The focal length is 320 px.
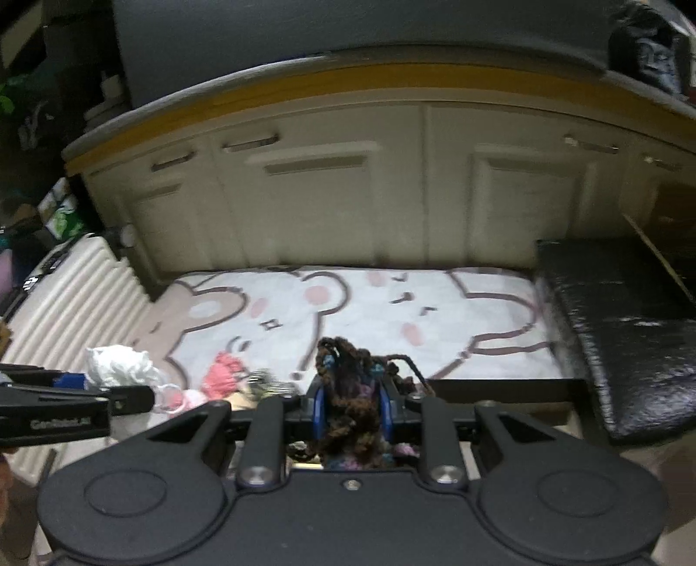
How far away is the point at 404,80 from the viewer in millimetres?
345

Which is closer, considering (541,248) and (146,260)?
(541,248)

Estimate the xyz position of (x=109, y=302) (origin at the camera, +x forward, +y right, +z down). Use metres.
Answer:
(0.496, -0.474, 0.000)

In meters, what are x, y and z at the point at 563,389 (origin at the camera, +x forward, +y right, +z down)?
(0.308, 0.240, 0.099)

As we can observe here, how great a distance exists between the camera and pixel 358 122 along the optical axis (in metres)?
0.42

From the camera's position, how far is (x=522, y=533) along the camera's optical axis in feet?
0.12

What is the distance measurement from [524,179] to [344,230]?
0.32 meters

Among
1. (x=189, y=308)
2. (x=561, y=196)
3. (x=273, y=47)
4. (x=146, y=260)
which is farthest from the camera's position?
(x=146, y=260)

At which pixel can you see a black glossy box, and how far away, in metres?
(617, 339), 0.305 metres

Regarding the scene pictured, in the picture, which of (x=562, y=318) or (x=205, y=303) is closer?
(x=562, y=318)

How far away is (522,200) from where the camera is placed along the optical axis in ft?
1.50

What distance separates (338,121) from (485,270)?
1.149 feet

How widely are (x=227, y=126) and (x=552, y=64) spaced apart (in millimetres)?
488

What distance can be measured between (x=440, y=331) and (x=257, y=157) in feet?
1.30

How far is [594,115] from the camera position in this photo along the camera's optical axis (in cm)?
32.1

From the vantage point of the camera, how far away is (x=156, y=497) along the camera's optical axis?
4.2 cm

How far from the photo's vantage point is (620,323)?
12.51 inches

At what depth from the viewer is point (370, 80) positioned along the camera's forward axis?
0.35 m
